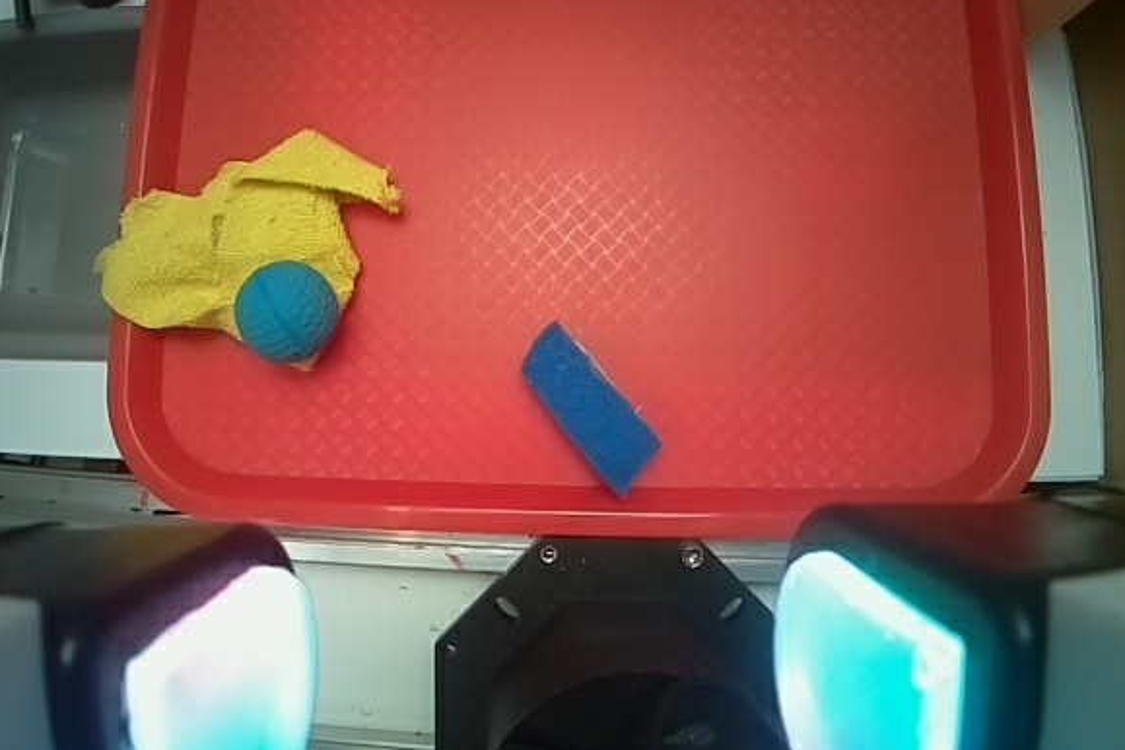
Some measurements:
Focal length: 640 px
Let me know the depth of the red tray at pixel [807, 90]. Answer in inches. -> Approximately 11.5 inches.
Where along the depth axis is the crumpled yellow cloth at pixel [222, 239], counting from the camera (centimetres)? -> It's about 27.1 centimetres away.
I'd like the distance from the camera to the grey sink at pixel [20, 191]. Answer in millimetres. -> About 325 millimetres.
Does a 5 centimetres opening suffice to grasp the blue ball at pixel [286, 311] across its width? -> Yes
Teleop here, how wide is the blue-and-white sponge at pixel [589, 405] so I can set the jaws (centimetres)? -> About 2.8 centimetres.
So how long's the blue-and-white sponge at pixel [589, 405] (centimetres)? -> 6.9 centimetres, roughly.
